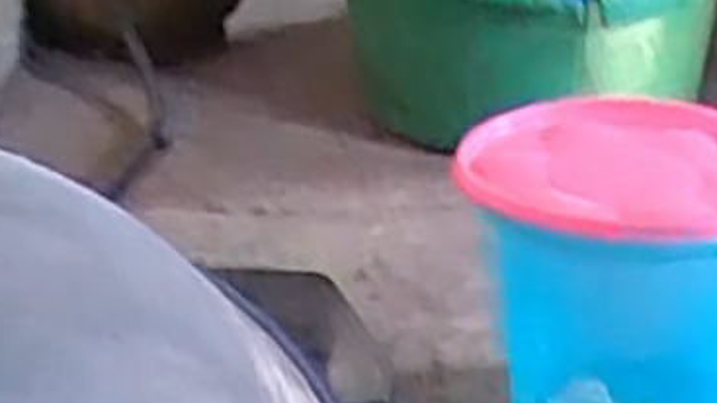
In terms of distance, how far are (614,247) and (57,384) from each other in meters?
0.513

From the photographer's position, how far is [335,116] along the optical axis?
5.036 feet

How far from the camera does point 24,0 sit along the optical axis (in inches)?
56.36

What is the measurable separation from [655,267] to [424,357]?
0.921 feet

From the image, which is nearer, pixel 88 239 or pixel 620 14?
pixel 88 239

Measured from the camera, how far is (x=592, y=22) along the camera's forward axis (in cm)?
122.9

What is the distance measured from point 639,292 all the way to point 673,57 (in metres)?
0.553

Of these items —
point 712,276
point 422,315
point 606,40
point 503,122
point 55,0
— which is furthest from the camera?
point 55,0

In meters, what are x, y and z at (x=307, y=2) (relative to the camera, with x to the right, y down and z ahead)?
(-0.068, -0.264, 1.826)

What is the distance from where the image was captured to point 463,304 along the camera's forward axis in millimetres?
1078

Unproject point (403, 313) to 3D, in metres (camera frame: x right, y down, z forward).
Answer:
(0.035, 0.088, 1.067)

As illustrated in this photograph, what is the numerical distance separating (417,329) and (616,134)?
243mm

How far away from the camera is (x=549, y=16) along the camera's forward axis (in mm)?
1267

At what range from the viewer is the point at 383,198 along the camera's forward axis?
1280 mm

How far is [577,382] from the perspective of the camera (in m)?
0.928

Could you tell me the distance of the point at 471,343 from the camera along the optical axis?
104.0cm

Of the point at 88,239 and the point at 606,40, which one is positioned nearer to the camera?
the point at 88,239

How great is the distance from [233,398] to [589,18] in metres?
0.943

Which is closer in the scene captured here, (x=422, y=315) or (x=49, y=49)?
(x=422, y=315)

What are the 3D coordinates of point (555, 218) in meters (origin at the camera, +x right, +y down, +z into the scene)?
(0.114, 0.010, 0.789)

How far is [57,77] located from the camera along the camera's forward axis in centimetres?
145.2

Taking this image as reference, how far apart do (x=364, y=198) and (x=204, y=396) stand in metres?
0.966

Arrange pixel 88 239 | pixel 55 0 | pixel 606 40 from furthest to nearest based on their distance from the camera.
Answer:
pixel 55 0
pixel 606 40
pixel 88 239
